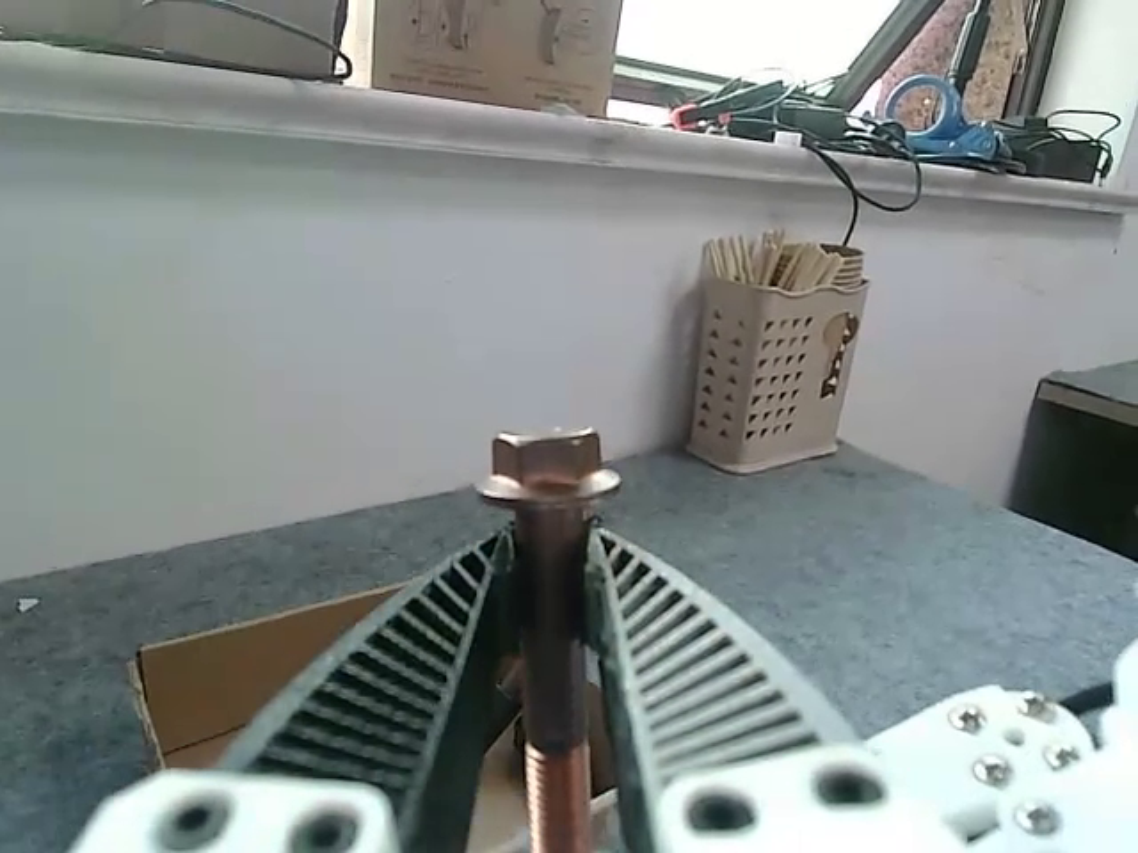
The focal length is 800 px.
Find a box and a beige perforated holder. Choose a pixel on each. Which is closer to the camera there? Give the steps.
Box: at (530, 54), depth: about 51.2 cm
Beige perforated holder: at (776, 347), depth: about 59.9 cm
Comparison: 51.2 < 59.9
Answer: box
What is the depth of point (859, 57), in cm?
106.2
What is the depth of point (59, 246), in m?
0.385
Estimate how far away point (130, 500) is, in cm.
44.4
